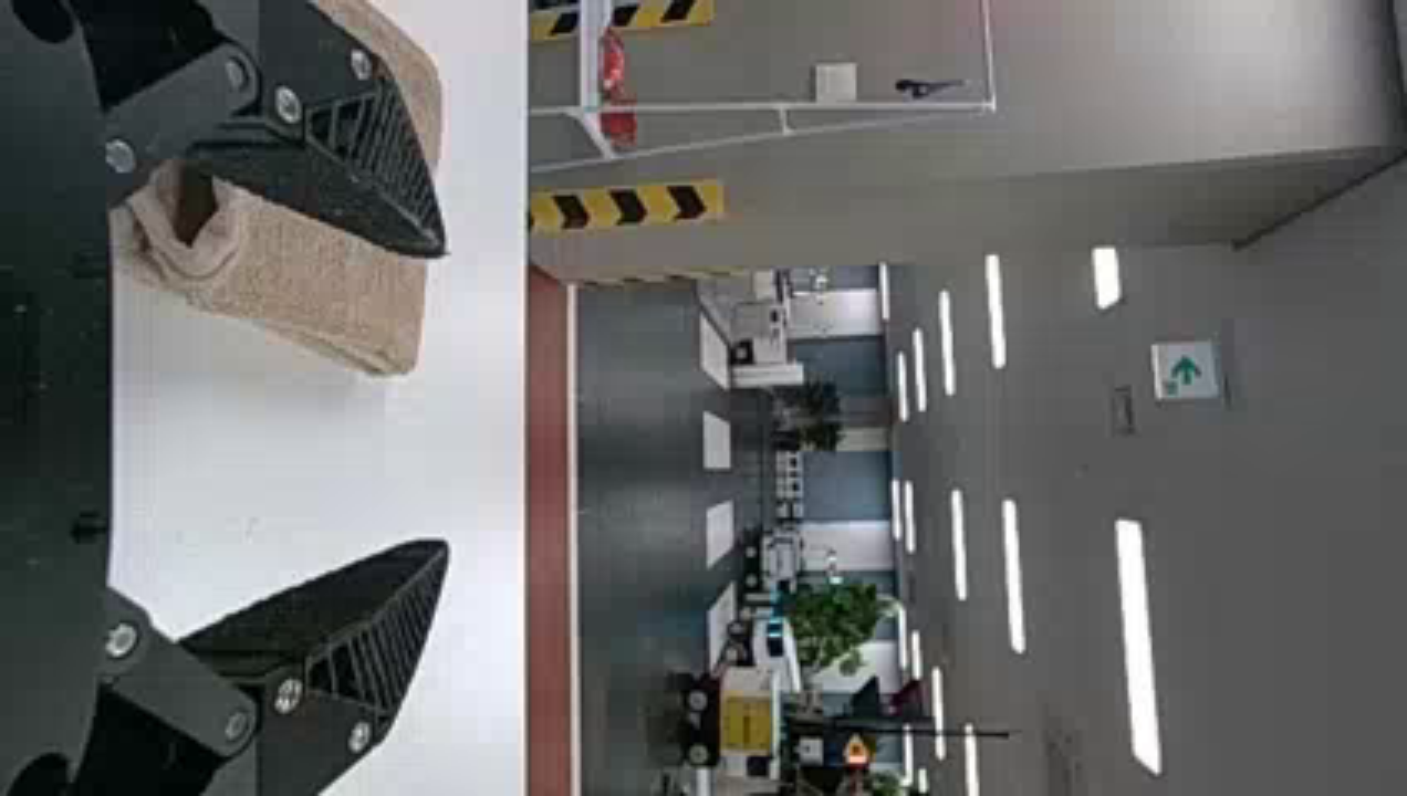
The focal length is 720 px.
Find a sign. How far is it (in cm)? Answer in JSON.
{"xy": [1186, 359], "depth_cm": 283.4}
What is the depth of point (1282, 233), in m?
2.48
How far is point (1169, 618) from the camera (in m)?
3.40
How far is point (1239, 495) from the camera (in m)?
2.80
